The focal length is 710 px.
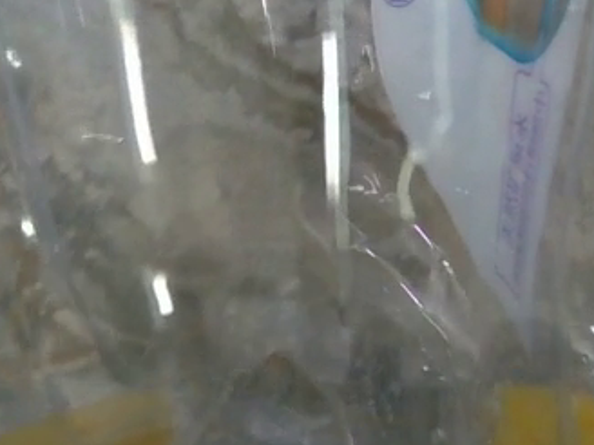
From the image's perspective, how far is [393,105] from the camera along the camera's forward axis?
91 mm

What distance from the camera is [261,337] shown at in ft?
0.346

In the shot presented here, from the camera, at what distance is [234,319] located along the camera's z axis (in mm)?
103

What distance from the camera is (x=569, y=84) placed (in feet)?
0.309

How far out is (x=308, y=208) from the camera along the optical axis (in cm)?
9.7

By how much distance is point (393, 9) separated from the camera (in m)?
0.085

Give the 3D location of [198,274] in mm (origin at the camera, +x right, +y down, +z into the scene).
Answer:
(-13, 7, 98)

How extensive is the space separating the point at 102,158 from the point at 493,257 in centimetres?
5.8

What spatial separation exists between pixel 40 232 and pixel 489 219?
2.43 inches

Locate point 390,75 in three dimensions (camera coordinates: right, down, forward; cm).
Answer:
(1.2, -1.9, 8.9)

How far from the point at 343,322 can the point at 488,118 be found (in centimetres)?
3.7

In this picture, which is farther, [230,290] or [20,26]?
[230,290]

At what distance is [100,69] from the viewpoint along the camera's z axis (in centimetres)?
8.3

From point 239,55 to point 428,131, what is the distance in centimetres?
2.7

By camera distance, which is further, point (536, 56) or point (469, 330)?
point (469, 330)

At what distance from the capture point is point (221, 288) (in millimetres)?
100
